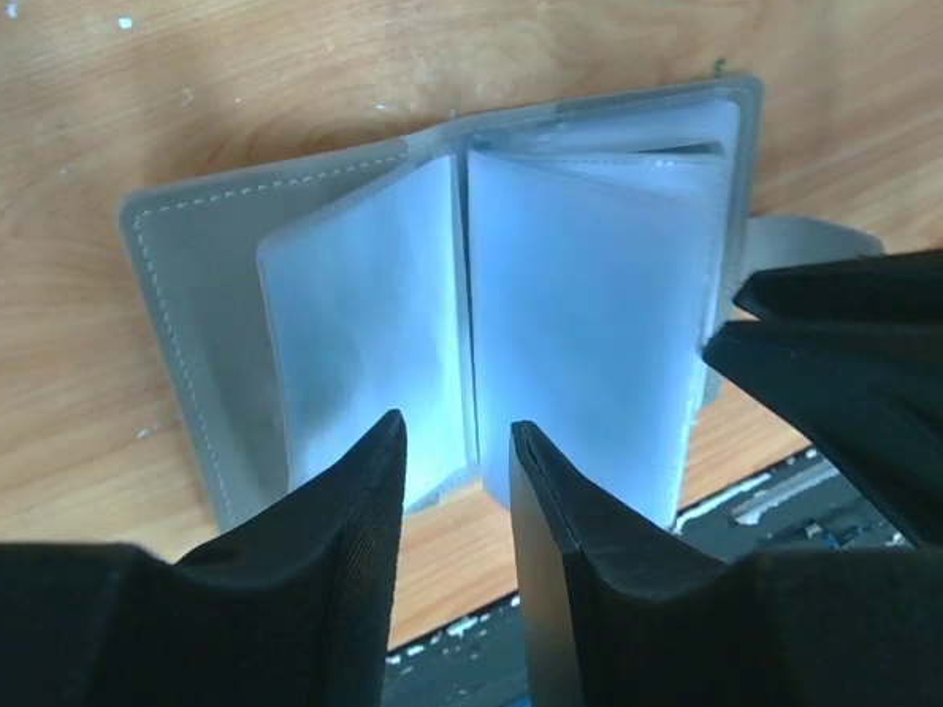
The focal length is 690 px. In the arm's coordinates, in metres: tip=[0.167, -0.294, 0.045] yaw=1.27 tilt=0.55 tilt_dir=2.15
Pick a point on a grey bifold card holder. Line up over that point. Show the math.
Grey bifold card holder: at (474, 273)
Spot straight below the gripper: (418, 371)
Error right in the picture ≈ 0.017 m
Error up in the picture ≈ 0.022 m
Picture right, in the arm's axes = (cos(yaw), sin(yaw)) = (cos(1.27), sin(1.27)) = (0.296, 0.955)
Picture up, in the arm's axes = (-sin(yaw), cos(yaw)) = (-0.955, 0.296)
Move = error right × picture right + error up × picture up = 0.017 × (0.296, 0.955) + 0.022 × (-0.955, 0.296) = (-0.016, 0.023) m
New position = tip + move = (0.167, -0.294) + (-0.016, 0.023) = (0.151, -0.271) m
Length of the move = √((-0.016)² + 0.023²) = 0.028 m
Lined up before the move (within 0.02 m)? 0.028 ≥ 0.02, so no
